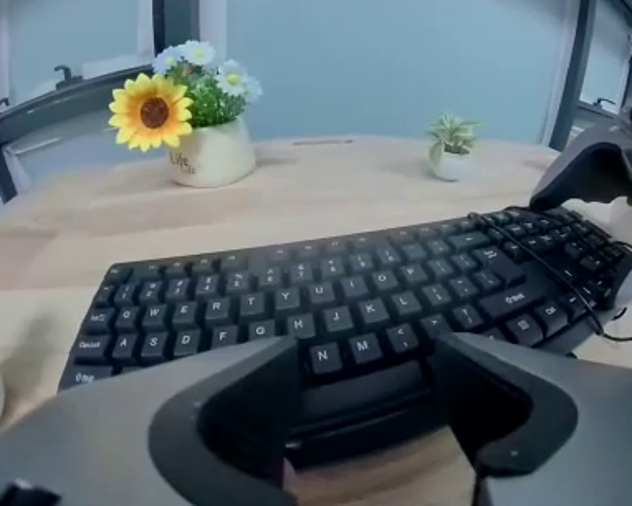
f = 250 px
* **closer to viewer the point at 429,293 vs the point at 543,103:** point at 429,293
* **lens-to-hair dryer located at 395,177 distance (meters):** not in view
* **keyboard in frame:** Y
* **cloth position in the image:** not in the image
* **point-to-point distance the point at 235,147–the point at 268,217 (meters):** 0.127
